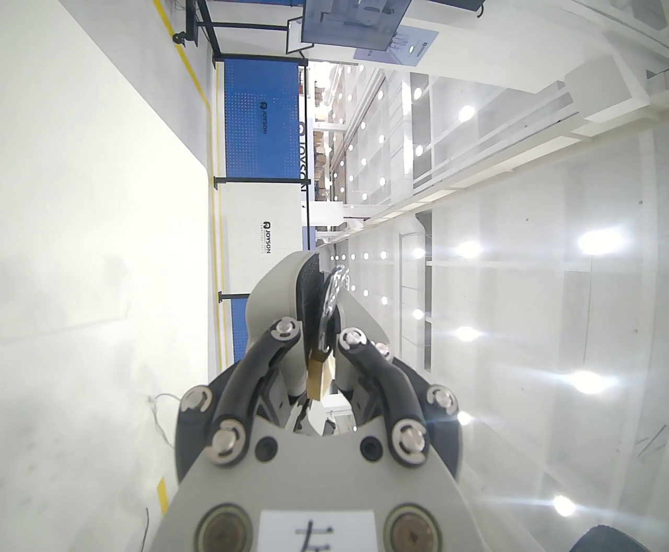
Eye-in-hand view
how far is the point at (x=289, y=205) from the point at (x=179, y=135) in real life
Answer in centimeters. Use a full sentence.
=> Measured in 3D, the distance from the point at (x=179, y=135) to the point at (x=289, y=205) is 136.9 cm.
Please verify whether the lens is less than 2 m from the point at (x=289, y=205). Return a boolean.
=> false
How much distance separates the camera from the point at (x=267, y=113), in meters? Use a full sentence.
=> The estimated depth of the point at (x=267, y=113) from the camera is 2.950 m.
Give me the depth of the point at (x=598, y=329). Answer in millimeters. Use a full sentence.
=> The point at (x=598, y=329) has a depth from the camera of 4261 mm.
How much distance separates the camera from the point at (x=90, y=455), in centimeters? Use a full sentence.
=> In camera coordinates, the point at (x=90, y=455) has a depth of 23.5 cm.
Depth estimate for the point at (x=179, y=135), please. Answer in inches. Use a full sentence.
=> Seen from the camera, the point at (x=179, y=135) lies at a depth of 78.0 in.
